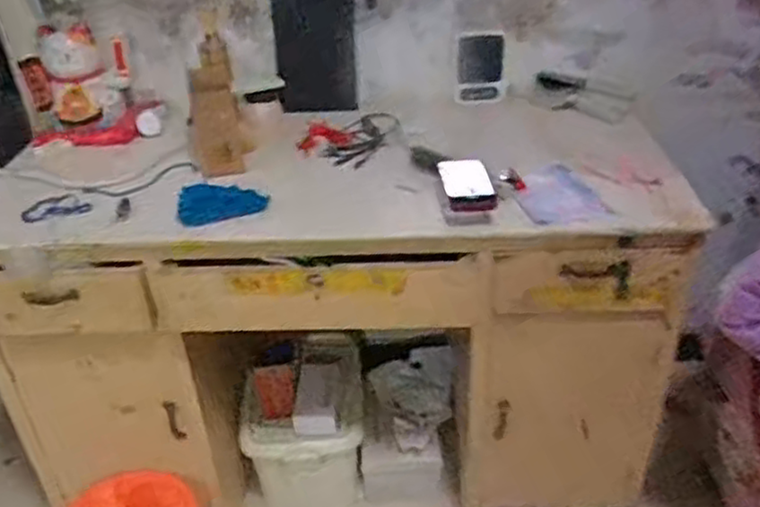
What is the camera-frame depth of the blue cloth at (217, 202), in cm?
124.8
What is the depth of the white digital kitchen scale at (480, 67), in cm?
165.8
